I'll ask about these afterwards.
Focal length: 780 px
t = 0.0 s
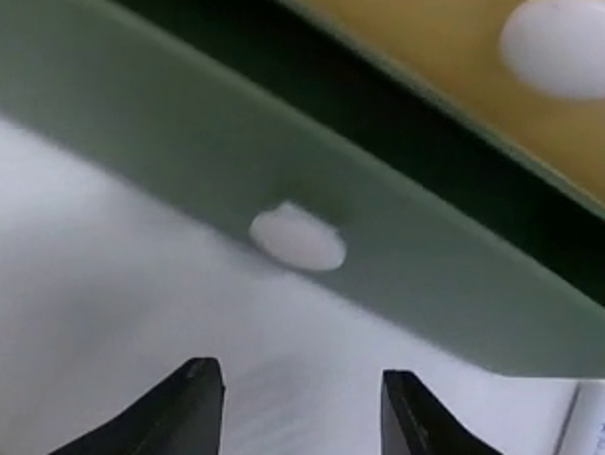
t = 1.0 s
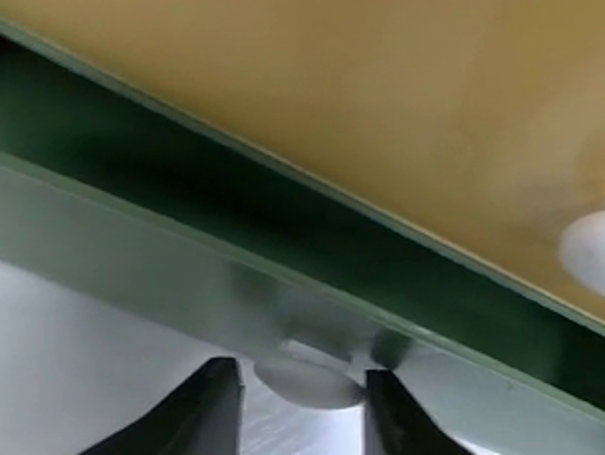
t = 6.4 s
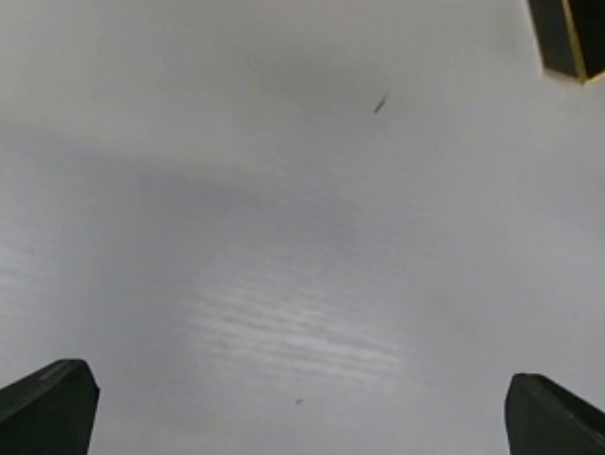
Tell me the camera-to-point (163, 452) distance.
262 millimeters
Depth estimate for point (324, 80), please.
232 millimeters
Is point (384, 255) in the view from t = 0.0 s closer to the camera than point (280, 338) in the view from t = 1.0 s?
no
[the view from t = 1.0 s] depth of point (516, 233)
100 millimeters
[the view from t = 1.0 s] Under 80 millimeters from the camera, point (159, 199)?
no
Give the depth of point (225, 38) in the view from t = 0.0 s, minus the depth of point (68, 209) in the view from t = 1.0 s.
95 millimeters
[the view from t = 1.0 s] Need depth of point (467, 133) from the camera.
81 millimeters
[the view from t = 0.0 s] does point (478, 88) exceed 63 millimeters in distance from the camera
yes
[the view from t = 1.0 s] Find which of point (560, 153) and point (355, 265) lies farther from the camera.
point (355, 265)
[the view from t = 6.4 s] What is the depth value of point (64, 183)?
221 millimeters
